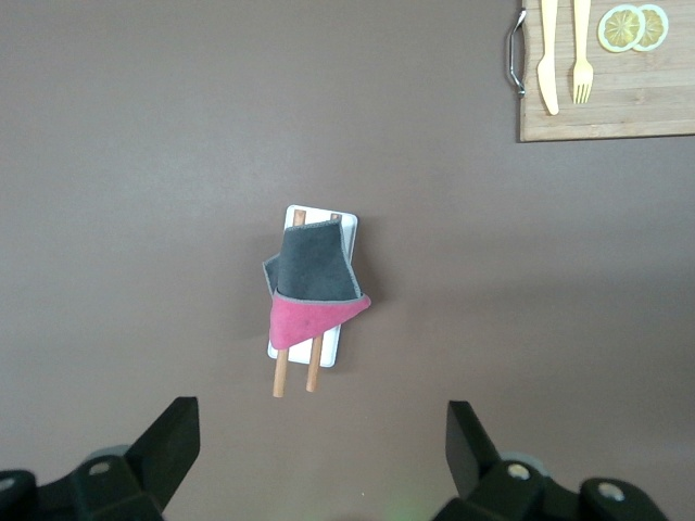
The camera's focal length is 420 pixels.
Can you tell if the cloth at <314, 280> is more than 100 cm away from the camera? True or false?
False
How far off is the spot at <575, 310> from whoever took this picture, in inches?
25.4
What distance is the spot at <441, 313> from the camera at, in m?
0.648
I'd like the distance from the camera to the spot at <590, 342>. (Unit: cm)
65.1
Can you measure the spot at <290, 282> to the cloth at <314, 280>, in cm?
2.9
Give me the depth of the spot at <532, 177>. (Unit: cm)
61.9
